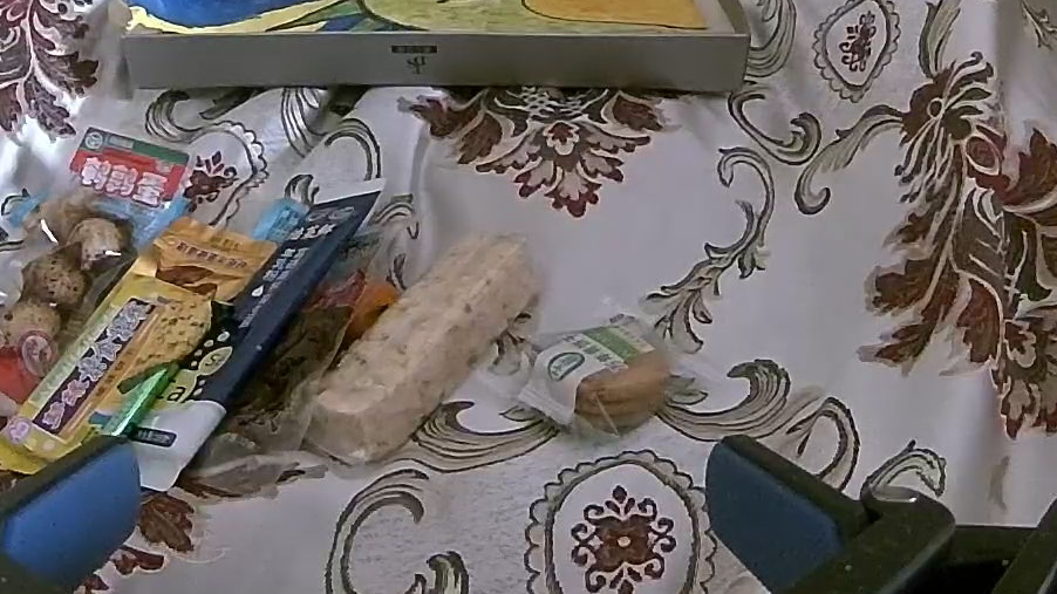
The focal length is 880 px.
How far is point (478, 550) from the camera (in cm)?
26.4
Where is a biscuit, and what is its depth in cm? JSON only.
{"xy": [612, 384], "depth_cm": 30.7}
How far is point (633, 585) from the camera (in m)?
0.252
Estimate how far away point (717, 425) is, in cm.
31.0
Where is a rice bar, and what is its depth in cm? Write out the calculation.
Location: (425, 352)
Endpoints: (383, 313), (457, 387)
Span in the image = sqrt((457 - 383)^2 + (387 - 313)^2) = 105 px
Actual span ≈ 4.2 cm
Distance from the camera = focal length * actual span / span in the image = 880 * 4.2 / 105 = 35.2 cm
